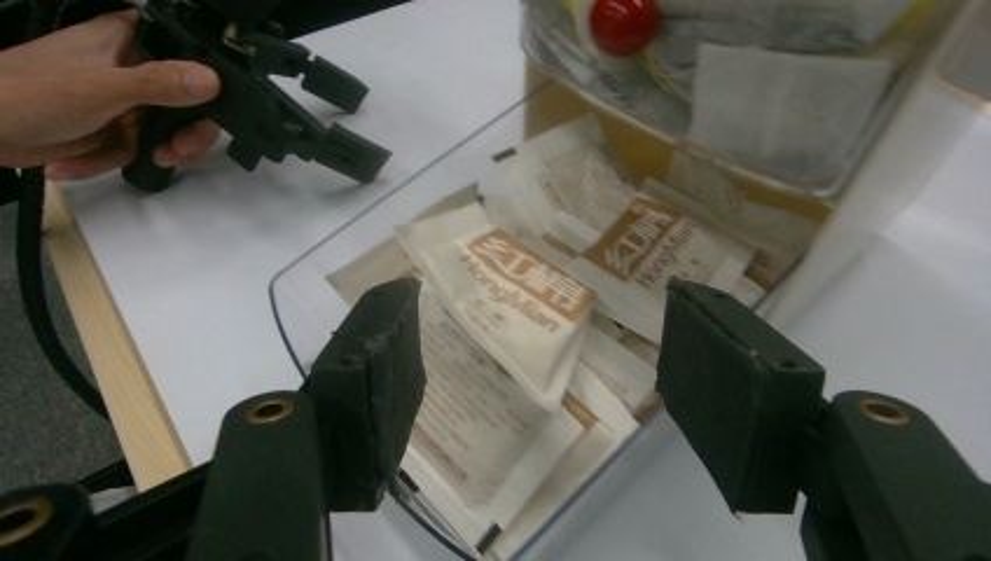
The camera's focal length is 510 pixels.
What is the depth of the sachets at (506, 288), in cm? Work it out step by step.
Actual size ≈ 6.2 cm
Opposite edges: (438, 218), (575, 359)
Size in the image = √((575 − 438)² + (359 − 218)²) = 197 px
Distance = focal length × actual size / size in the image = 510 × 6.2 / 197 = 16.1 cm
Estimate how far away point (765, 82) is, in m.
0.118
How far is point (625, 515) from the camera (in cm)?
17.8
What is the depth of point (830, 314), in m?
0.233
